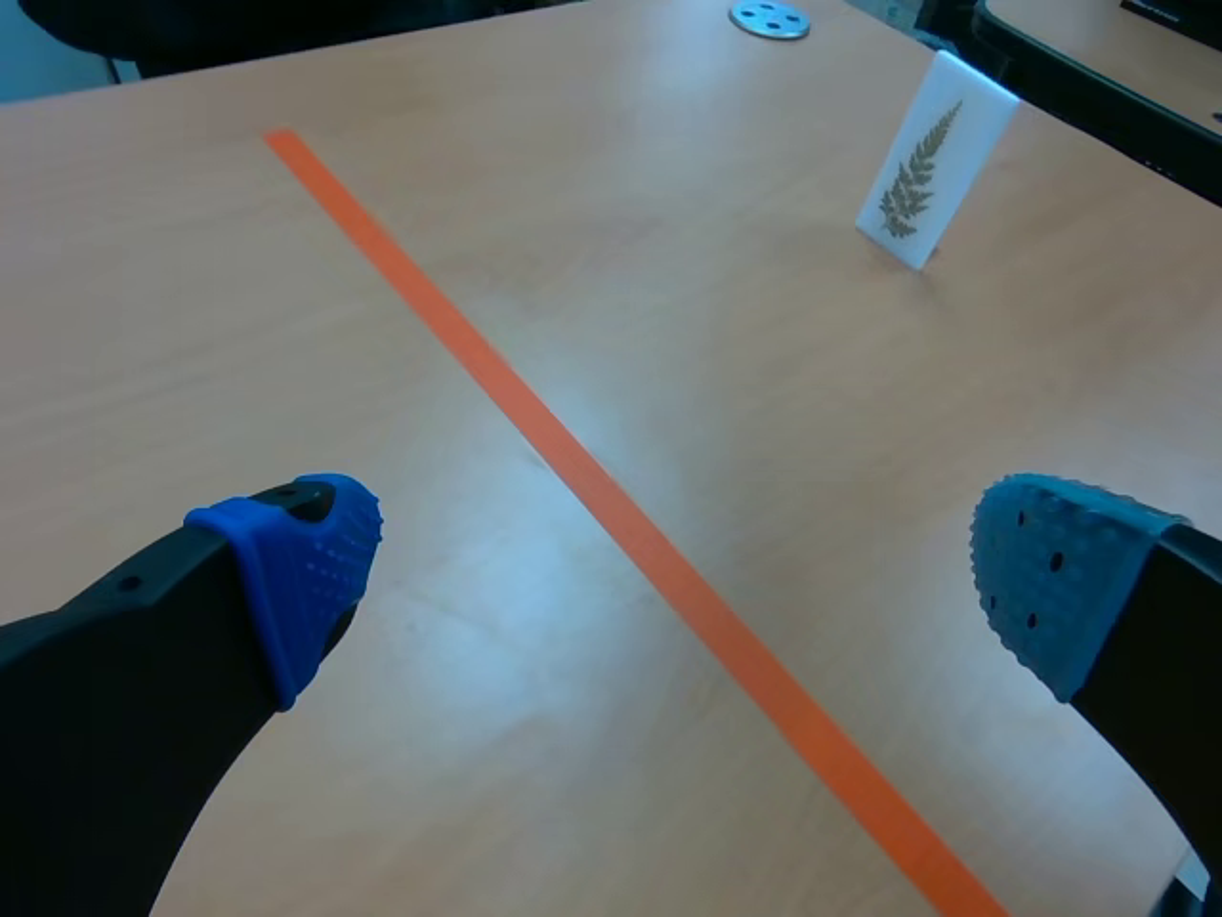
What width must the gripper clear to close on the fern card? In cm, please. Just the number.
5.1

